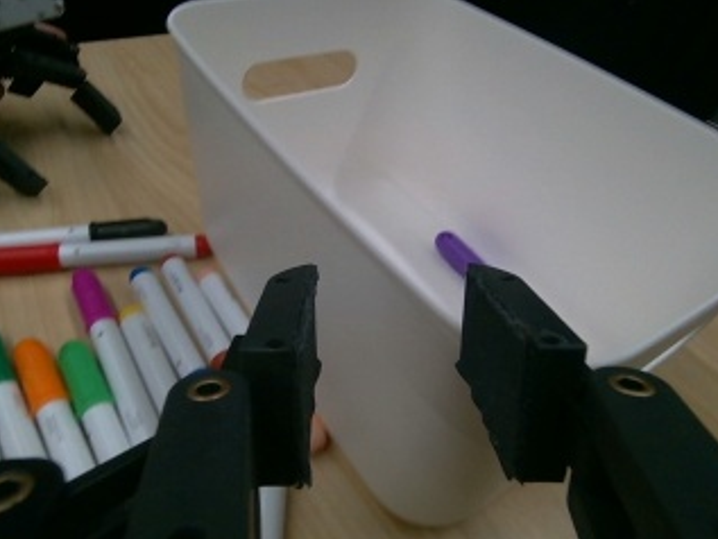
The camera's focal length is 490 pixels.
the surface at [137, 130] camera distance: 42.6 centimeters.
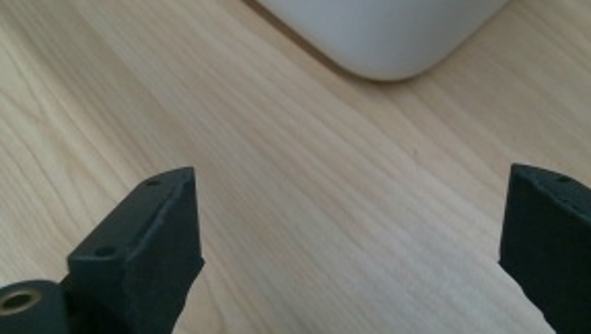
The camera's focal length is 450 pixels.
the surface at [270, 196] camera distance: 16.8 centimeters.
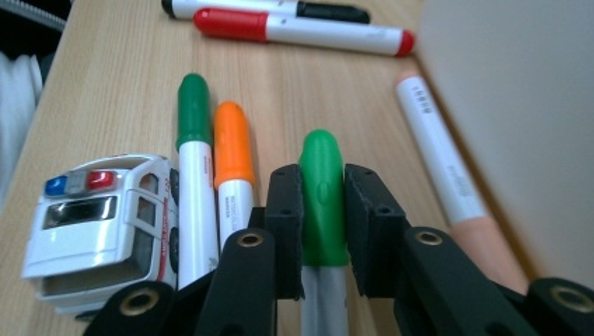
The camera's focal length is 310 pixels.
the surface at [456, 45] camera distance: 14.2 centimeters.
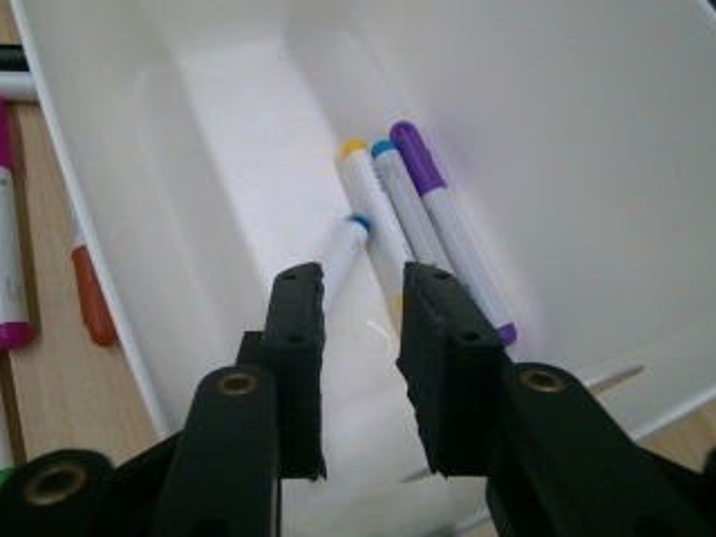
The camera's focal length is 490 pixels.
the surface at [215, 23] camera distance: 26.6 centimeters.
